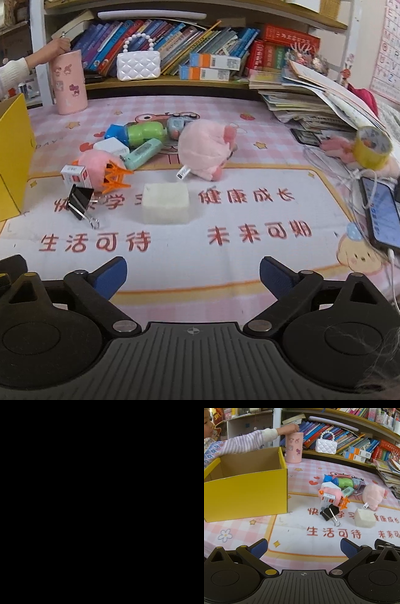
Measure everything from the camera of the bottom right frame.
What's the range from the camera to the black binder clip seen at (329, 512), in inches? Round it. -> about 10 inches
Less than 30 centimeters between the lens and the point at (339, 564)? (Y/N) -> Y
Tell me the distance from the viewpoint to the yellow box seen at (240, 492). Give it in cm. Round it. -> about 20 centimeters
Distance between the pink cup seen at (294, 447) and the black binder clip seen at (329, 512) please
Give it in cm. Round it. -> about 38 centimeters
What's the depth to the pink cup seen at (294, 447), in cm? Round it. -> about 48 centimeters
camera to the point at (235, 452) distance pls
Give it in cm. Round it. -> about 32 centimeters
